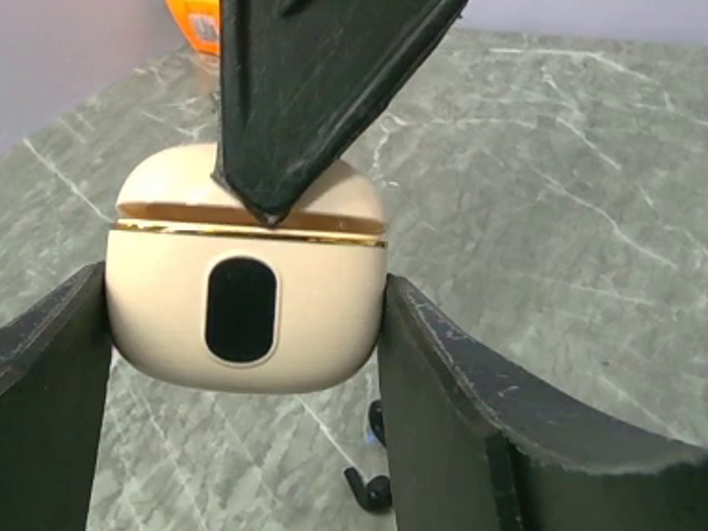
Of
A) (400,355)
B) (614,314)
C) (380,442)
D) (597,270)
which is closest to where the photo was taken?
(400,355)

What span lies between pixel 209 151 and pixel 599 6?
0.652m

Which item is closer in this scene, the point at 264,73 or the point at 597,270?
the point at 264,73

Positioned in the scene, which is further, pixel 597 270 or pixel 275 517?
pixel 597 270

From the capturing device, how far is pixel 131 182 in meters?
0.131

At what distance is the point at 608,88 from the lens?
1.950ft

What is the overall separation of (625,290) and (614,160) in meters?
0.130

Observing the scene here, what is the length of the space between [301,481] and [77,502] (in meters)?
0.259

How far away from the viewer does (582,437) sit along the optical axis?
75mm

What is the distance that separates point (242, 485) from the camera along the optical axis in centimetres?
37.0

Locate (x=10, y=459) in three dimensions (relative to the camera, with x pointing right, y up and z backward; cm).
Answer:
(-4.2, -2.4, -8.7)

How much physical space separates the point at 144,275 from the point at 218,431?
288mm

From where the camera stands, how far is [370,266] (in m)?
0.132

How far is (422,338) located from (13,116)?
0.733m

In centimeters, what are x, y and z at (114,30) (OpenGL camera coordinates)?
(-27.3, 26.8, -79.0)

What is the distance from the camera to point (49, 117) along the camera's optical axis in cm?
75.6

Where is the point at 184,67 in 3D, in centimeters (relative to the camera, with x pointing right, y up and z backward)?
(-19.1, 22.4, -79.4)

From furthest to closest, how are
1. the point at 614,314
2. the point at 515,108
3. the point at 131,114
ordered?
the point at 131,114 → the point at 515,108 → the point at 614,314

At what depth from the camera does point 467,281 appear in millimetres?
454

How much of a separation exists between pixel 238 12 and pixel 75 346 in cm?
6.2

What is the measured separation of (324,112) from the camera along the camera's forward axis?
12.5cm

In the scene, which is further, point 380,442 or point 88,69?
point 88,69

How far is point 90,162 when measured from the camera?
664mm
